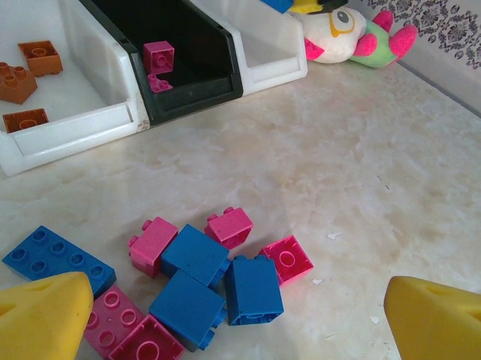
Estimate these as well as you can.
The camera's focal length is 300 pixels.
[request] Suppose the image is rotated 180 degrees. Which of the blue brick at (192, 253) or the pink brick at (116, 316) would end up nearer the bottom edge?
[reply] the blue brick
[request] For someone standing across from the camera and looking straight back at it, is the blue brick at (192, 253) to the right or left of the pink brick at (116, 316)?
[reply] left
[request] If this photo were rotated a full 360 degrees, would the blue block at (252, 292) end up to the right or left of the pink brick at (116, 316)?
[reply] right
